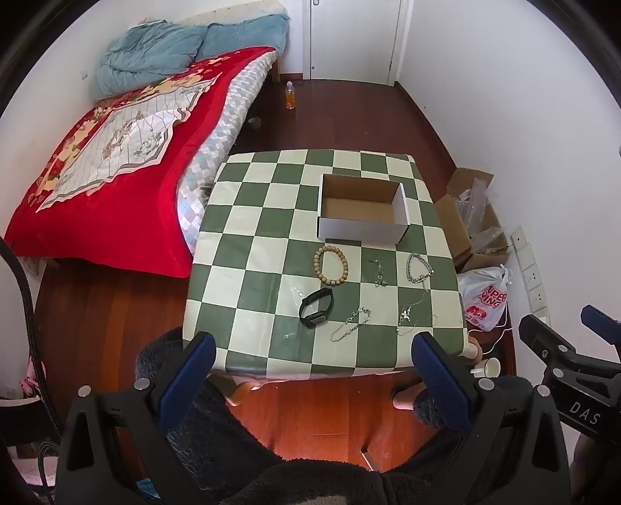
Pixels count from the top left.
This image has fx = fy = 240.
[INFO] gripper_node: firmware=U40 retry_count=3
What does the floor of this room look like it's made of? It looks like reddish-brown wood or a wood-look laminate.
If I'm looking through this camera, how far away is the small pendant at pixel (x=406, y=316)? 42.5cm.
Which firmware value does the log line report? U40
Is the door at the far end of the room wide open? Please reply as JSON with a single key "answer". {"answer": "no"}
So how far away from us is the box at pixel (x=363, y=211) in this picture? 53.3cm.
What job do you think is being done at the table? It looks like small jewelry and accessories are being sorted or packed into an open box.
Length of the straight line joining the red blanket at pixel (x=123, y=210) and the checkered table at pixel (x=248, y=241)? 41.6cm.
